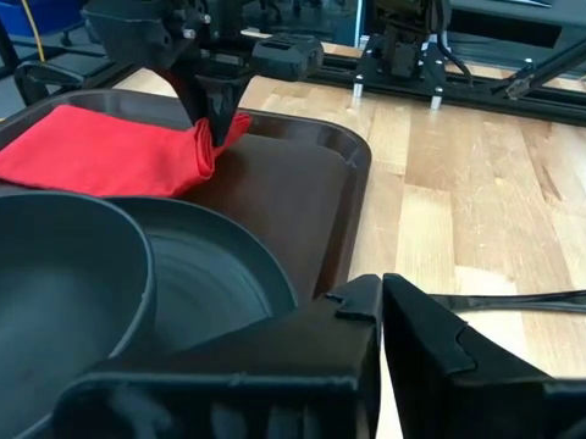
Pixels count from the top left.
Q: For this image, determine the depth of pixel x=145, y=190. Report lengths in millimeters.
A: 350 mm
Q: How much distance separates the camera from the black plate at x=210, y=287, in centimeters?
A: 28 cm
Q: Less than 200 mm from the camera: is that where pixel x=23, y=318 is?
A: no
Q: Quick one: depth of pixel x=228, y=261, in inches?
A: 11 in
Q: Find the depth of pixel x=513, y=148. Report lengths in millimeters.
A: 449 mm
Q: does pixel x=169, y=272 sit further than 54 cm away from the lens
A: no
